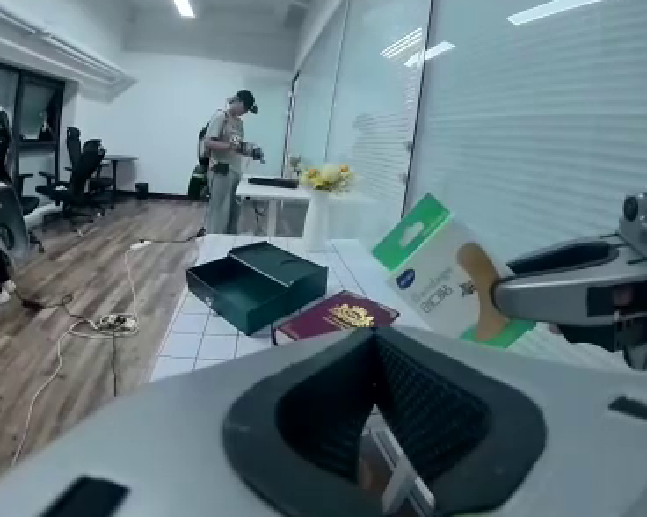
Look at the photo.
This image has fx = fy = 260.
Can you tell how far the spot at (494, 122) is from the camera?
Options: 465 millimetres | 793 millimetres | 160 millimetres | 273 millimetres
465 millimetres
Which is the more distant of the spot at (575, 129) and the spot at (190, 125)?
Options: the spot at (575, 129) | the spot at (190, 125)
the spot at (190, 125)
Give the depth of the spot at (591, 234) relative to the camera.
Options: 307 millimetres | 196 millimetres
307 millimetres
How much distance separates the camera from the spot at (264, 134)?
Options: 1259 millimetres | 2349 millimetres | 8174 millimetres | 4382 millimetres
4382 millimetres
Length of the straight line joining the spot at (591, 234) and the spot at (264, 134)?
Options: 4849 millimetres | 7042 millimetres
4849 millimetres
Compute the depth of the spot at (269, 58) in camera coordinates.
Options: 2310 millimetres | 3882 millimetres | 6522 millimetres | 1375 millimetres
3882 millimetres
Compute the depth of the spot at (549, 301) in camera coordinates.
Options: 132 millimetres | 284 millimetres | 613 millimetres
132 millimetres
